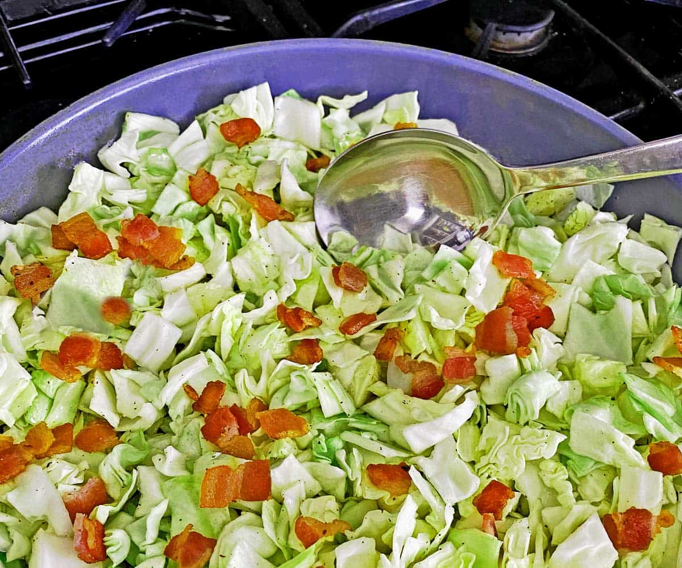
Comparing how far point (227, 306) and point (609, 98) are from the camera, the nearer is point (227, 306).
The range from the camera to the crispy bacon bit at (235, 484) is 41 centimetres.
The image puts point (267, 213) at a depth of 49 centimetres.
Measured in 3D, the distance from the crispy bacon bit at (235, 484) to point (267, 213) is 13 centimetres.
